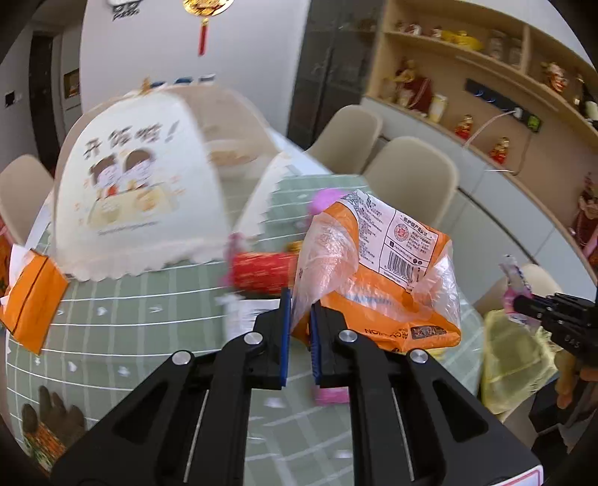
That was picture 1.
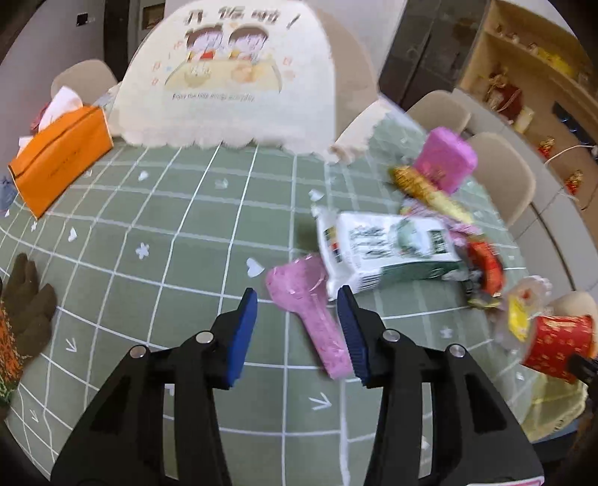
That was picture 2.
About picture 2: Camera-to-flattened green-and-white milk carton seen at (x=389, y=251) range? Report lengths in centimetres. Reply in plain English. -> Somewhere near 18.0cm.
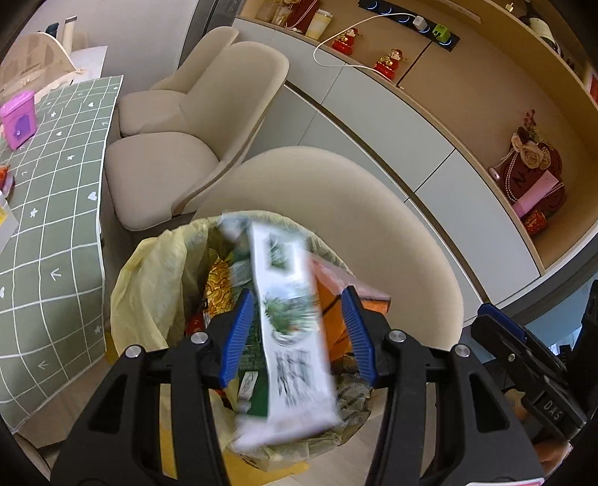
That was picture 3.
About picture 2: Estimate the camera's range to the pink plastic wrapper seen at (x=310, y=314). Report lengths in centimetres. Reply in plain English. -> The pink plastic wrapper seen at (x=310, y=314) sits about 16.3cm away.
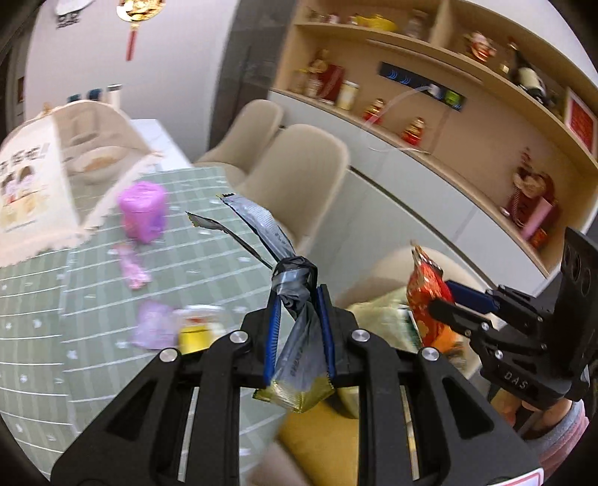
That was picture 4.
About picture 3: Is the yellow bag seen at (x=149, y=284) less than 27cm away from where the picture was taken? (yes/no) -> Yes.
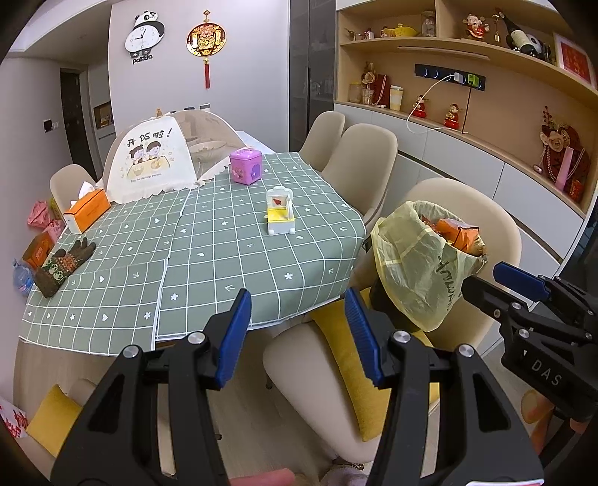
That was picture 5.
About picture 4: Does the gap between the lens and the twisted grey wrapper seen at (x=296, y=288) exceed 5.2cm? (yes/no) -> Yes.
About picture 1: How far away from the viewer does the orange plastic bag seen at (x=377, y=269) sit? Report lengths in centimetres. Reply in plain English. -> It's 16.2cm away.
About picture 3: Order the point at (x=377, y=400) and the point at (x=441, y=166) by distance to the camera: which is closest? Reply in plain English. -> The point at (x=377, y=400), it seems.
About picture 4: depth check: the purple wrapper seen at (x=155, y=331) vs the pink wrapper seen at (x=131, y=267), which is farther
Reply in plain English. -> The pink wrapper is the more distant one.
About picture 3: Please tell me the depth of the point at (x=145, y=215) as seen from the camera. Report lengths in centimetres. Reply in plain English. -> It's 58.4cm away.
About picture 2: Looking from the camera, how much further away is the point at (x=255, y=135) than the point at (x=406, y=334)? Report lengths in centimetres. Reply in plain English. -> Estimated 10.0cm.
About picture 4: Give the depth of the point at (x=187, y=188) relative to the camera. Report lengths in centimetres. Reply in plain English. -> 52.9cm.
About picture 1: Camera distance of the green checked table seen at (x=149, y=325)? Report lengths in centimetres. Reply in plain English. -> 24.5cm, roughly.
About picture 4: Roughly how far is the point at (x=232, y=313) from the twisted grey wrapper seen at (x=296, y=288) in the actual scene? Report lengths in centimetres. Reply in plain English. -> Best guess: 26.2cm.
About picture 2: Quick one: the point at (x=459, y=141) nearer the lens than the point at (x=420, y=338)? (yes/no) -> No.
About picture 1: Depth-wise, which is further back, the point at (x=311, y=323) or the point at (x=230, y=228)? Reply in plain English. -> The point at (x=230, y=228) is deeper.
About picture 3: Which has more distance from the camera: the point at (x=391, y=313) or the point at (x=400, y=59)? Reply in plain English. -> The point at (x=400, y=59) is further.
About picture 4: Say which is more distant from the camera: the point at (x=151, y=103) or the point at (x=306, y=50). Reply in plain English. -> It's the point at (x=151, y=103).
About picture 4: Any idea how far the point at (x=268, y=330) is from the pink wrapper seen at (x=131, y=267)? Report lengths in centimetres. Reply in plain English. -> Close to 36.4cm.
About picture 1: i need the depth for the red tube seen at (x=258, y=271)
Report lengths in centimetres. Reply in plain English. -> Roughly 28.6cm from the viewpoint.
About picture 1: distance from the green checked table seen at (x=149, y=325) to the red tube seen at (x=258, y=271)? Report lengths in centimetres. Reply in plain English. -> Close to 17.0cm.
